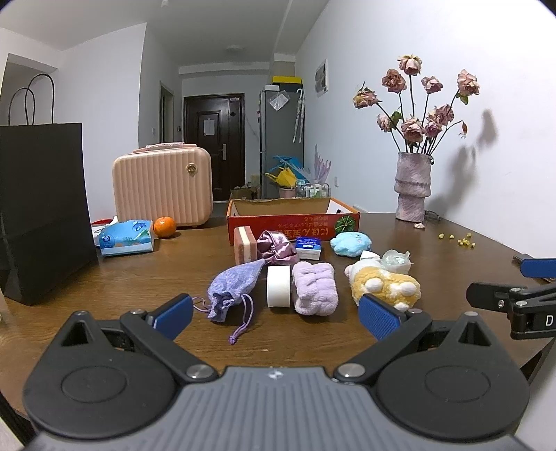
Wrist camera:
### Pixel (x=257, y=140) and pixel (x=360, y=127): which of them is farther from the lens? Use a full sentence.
Between pixel (x=257, y=140) and pixel (x=360, y=127), the more distant from the lens is pixel (x=257, y=140).

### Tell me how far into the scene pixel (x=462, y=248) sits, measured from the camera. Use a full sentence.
Along the camera's viewing axis, pixel (x=462, y=248) is 0.57 m out.

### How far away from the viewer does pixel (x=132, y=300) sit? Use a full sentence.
The camera is separated from pixel (x=132, y=300) by 0.37 m.

